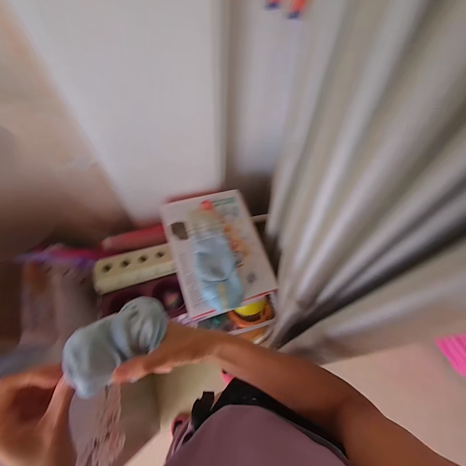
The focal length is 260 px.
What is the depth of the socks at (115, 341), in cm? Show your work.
Opposite edges: (64, 378), (161, 303)
Real span ≈ 13.7 cm
Span in the image = √((161 − 64)² + (378 − 303)²) = 123 px
Distance from the camera = focal length × real span ÷ span in the image = 260 × 13.7 ÷ 123 = 29.0 cm
